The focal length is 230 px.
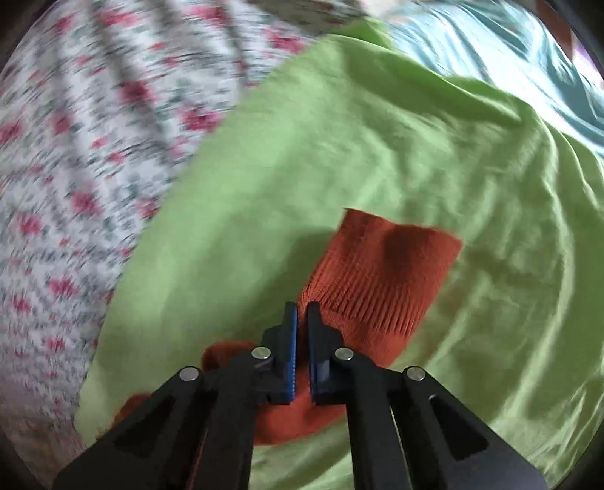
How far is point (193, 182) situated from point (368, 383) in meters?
0.26

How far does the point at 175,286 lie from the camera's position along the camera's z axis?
0.22m

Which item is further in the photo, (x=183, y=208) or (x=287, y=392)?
(x=183, y=208)

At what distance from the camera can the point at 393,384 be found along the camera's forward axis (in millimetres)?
65

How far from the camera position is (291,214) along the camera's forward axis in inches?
7.50

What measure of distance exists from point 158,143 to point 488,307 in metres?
0.38

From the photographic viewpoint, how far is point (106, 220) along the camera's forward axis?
0.24m

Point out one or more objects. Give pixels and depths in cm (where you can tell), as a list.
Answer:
- pale blue cloth [510,64]
- green sheet [415,151]: 16.2 cm

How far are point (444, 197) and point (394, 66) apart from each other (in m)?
0.17

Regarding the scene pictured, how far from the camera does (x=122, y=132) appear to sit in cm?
20.8

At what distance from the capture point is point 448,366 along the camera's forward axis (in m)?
0.11

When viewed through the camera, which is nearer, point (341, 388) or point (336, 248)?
point (341, 388)

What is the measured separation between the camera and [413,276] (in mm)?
115

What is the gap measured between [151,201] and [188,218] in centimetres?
8.9

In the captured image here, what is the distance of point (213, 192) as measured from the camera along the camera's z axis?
0.23 m

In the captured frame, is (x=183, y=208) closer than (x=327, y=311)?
No

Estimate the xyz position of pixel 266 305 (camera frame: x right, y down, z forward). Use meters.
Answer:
(-0.027, 0.044, 0.175)

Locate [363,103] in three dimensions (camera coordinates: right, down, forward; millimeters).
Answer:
(64, -149, 198)
